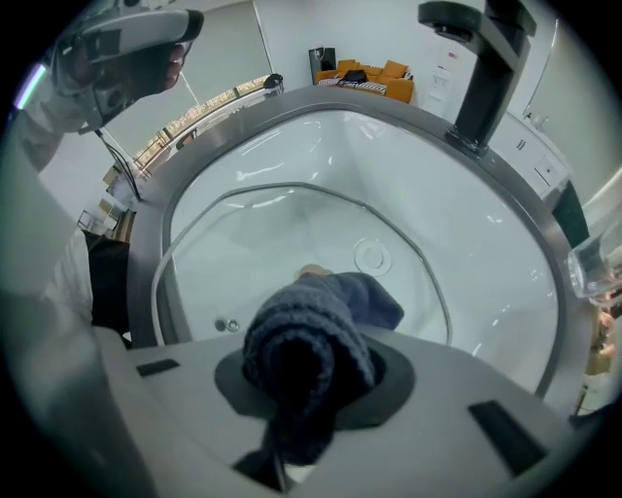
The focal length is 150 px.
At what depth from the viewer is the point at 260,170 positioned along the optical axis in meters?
0.202

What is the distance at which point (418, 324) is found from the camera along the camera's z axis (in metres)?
0.173

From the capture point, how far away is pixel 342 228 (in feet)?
0.798

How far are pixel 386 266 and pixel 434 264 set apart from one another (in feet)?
0.267

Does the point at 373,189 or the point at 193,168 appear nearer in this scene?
the point at 193,168

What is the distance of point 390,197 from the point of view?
0.731 feet

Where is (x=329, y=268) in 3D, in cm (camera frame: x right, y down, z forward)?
(1.8, 3.1, 21.9)

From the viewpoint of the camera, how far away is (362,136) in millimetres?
193

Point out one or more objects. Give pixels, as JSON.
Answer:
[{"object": "dark blue knitted cloth", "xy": [311, 341]}]

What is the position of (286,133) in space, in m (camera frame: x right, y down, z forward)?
(-0.049, -0.179, 0.193)

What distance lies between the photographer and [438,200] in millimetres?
159

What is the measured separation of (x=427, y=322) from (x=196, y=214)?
1.176ft

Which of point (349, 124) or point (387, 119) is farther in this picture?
point (349, 124)

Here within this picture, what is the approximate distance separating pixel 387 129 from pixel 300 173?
0.148 meters

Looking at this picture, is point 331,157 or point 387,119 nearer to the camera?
point 387,119

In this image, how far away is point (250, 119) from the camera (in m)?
0.192

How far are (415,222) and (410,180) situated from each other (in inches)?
2.63

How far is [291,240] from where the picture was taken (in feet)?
0.740
